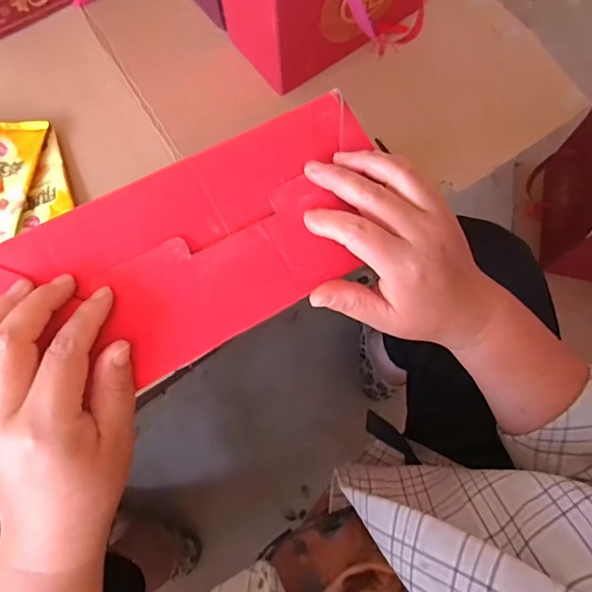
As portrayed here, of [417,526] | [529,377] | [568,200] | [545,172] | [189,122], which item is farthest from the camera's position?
[545,172]

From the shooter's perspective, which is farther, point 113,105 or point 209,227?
point 113,105

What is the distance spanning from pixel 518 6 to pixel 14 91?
3.946 ft

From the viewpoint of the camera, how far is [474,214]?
110.9cm

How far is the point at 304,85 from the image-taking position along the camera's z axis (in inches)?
24.98

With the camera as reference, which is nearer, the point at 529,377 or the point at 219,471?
the point at 529,377

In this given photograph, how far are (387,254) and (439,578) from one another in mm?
181

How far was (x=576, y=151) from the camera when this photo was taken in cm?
89.8

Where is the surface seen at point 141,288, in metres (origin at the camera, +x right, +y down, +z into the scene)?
(-0.098, -0.007, 0.328)

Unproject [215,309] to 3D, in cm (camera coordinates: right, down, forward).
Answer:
(-5.2, 0.6, 33.7)

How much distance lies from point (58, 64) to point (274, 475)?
0.77 m

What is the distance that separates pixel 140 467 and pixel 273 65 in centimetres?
74.6

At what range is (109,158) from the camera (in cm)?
59.1

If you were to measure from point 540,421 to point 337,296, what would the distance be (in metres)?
0.19

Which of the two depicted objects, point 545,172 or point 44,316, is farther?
point 545,172

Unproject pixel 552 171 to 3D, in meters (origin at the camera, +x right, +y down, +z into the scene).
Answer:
(0.528, -0.258, 0.972)

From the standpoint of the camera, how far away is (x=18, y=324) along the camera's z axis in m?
0.28

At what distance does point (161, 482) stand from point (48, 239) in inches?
29.64

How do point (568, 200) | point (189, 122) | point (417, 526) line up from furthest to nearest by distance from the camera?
point (568, 200), point (189, 122), point (417, 526)

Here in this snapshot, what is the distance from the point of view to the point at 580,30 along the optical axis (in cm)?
110.2

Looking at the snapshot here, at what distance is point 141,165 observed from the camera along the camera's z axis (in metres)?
0.59

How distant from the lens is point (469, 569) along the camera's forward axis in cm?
28.7

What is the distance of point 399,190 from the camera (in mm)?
324
